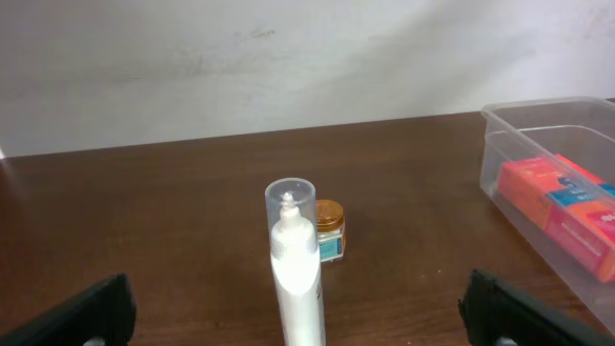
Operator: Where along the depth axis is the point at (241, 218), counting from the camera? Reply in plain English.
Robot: The depth of the point at (241, 218) is 0.411 m.
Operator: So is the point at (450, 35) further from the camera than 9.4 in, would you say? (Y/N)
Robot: Y
